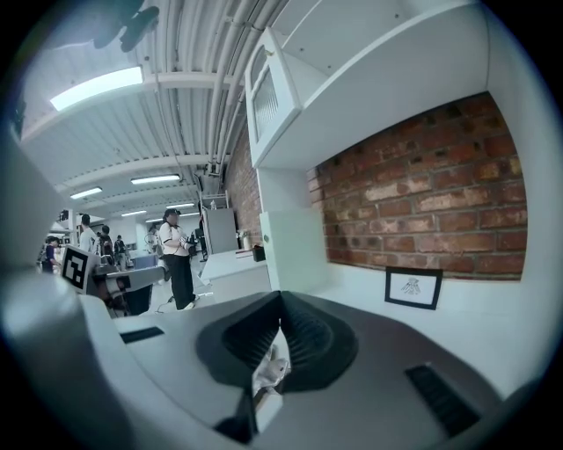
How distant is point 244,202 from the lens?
5.999ft

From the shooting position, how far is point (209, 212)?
2218mm

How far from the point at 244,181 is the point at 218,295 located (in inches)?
57.76

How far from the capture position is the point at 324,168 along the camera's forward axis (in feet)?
1.908

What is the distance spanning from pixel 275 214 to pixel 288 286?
0.251 m

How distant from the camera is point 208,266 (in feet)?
3.876

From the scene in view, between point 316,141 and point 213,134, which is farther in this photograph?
point 213,134

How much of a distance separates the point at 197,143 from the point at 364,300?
11.149ft

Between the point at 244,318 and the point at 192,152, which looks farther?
the point at 192,152

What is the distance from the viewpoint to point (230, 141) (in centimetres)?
200.8

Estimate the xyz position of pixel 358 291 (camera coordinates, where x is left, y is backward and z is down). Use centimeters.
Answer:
(-26.8, -41.0, 23.4)

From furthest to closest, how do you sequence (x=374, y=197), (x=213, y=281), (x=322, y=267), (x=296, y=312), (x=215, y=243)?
(x=215, y=243), (x=213, y=281), (x=322, y=267), (x=374, y=197), (x=296, y=312)

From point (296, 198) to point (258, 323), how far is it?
0.517 m

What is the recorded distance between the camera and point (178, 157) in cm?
232.0

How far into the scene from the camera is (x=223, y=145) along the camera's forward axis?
193.6 centimetres

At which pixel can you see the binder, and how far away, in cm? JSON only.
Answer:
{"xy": [295, 250], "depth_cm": 45.6}

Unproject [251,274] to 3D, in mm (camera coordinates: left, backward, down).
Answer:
(259, -1003, 386)

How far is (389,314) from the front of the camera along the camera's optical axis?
28.3 cm
